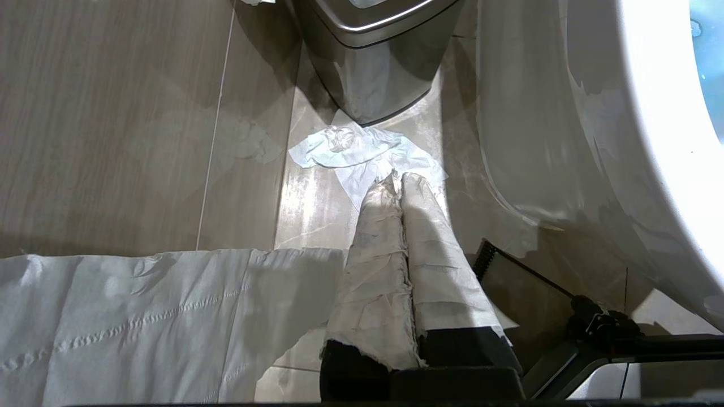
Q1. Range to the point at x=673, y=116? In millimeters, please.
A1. Roughly 221 millimeters.

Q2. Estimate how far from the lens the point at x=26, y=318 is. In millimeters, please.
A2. It's about 83 millimeters away.

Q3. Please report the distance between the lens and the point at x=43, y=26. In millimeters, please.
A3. About 179 millimeters from the camera.

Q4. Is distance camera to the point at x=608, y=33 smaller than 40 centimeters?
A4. yes

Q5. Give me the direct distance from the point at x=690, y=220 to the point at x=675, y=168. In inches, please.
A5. 1.3 inches or so.

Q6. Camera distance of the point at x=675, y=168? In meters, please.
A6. Around 0.218 meters.

